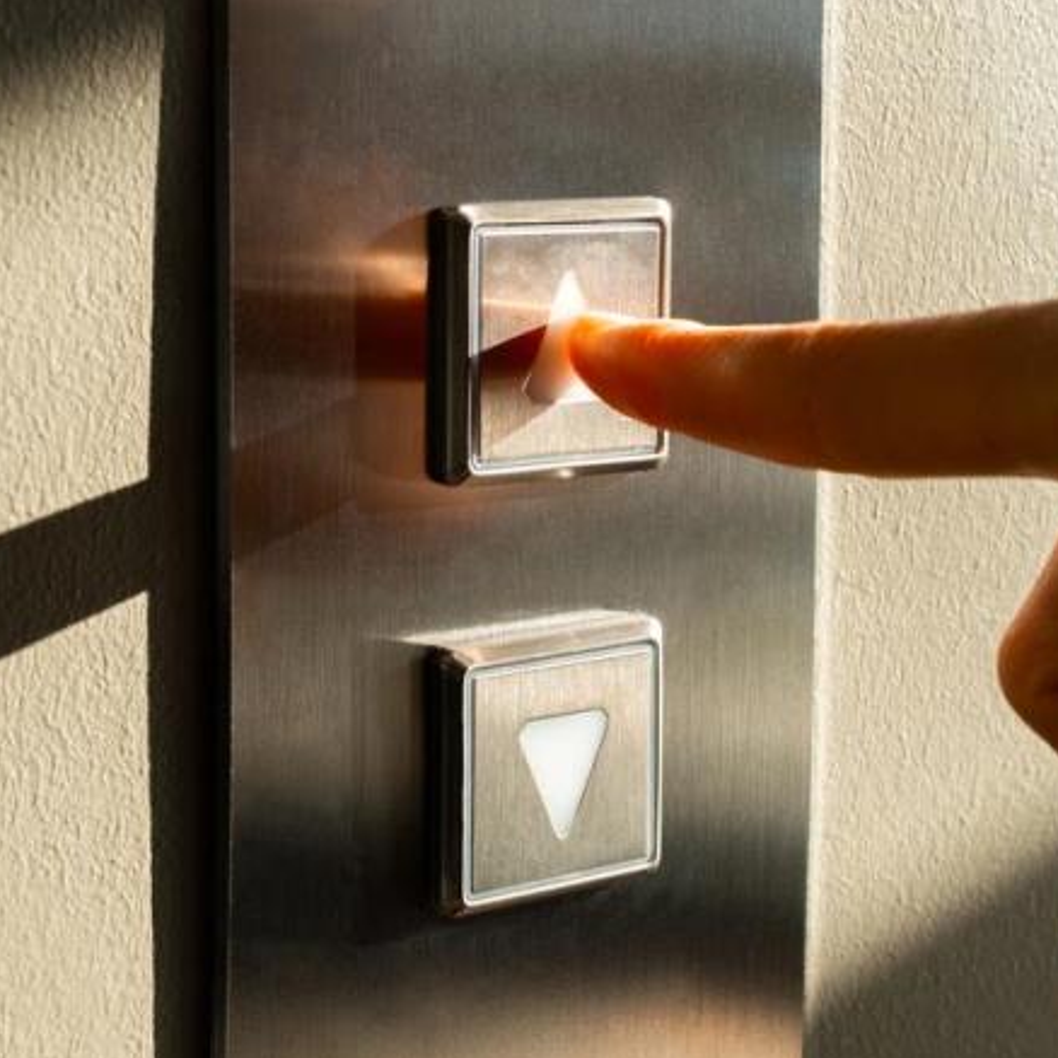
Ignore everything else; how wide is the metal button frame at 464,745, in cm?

3.3

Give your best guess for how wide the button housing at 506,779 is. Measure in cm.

3.2

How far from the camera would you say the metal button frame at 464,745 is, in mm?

459

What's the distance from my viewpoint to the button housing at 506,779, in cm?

46.5

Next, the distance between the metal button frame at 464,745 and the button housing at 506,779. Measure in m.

0.010

